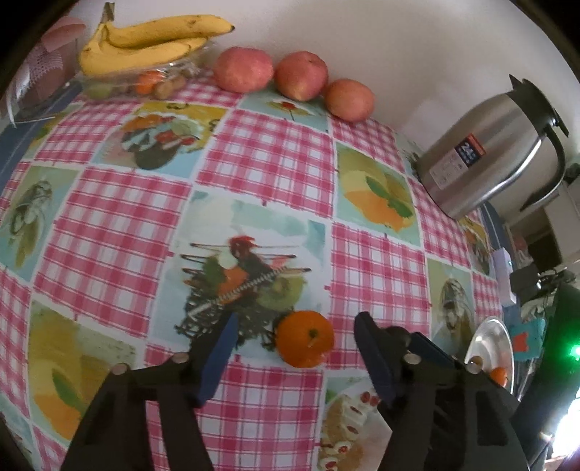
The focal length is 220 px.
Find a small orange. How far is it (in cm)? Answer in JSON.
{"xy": [305, 336], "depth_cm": 12.2}
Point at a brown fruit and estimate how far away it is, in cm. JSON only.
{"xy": [349, 100], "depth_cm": 24.2}
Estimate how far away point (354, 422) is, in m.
0.14
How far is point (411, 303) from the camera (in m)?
0.20
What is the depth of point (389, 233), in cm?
21.6
